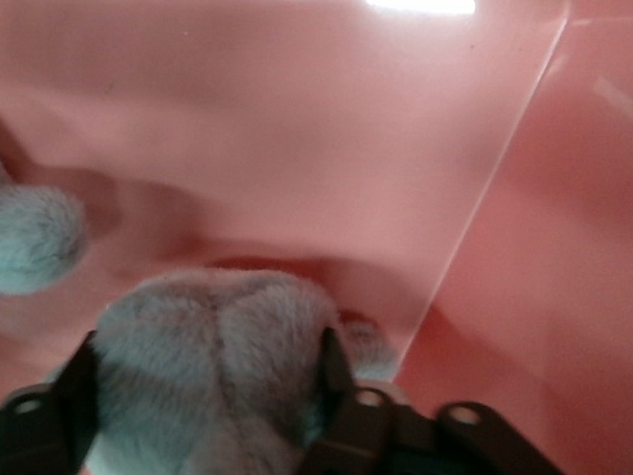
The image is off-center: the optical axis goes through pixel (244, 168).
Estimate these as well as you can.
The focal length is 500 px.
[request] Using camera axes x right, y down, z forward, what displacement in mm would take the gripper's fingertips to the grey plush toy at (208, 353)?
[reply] (2, -13, -38)
